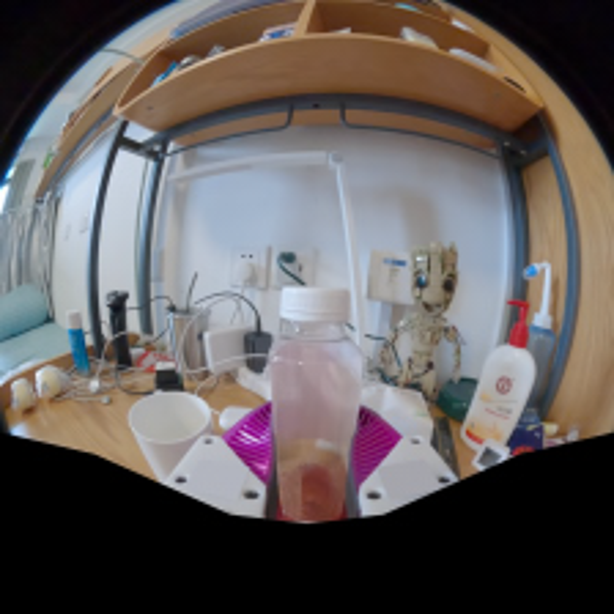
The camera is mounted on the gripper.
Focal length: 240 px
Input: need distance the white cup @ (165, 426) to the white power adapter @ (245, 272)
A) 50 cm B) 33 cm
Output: B)
